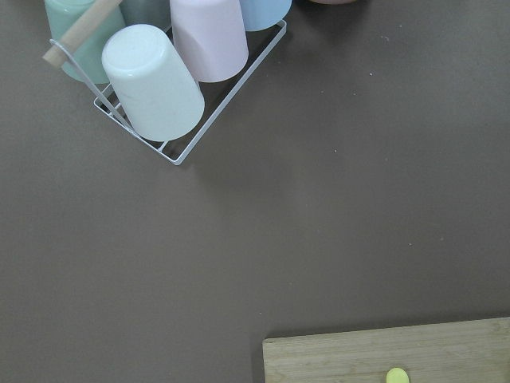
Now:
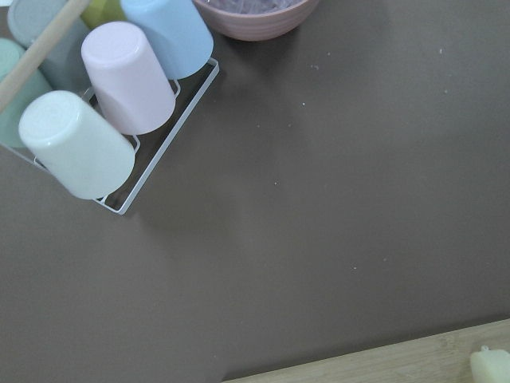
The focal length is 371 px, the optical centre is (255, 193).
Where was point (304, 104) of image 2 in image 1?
[370, 74]
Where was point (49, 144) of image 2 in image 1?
[131, 75]
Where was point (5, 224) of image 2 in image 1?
[61, 164]
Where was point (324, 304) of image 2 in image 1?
[375, 276]
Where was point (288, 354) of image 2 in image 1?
[334, 321]
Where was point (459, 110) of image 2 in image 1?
out of view
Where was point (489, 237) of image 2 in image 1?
out of view
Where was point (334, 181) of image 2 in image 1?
[395, 155]
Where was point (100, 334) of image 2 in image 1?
[147, 281]
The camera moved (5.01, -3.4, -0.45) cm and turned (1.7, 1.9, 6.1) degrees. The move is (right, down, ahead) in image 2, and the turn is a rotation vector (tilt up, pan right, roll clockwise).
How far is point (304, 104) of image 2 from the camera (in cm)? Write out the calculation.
In image 1: (370, 74)
Lens distortion: small
Without the rotation = (370, 74) rotated by (-1.7, -1.9, -6.1) degrees = (343, 76)
Disparity in x = 343 - 304 = 39 px
Pixels from centre = 343 - 255 = 88 px
Depth = (focal length · move right - pixels from centre · move ahead) / disparity = (371 · 5.01 - 88 · (-0.45)) / 39 = (1858.71 - (-39.6)) / 39 = 1898.31 / 39 = 48.7 cm
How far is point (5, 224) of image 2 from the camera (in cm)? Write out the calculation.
In image 1: (61, 164)
Lens distortion: small
Without the rotation = (61, 164) rotated by (-1.7, -1.9, -6.1) degrees = (44, 196)
Disparity in x = 44 - 5 = 39 px
Pixels from centre = 44 - 255 = -211 px
Depth = (focal length · move right - pixels from centre · move ahead) / disparity = (371 · 5.01 - (-211) · (-0.45)) / 39 = (1858.71 - 94.95) / 39 = 1763.76 / 39 = 45.2 cm
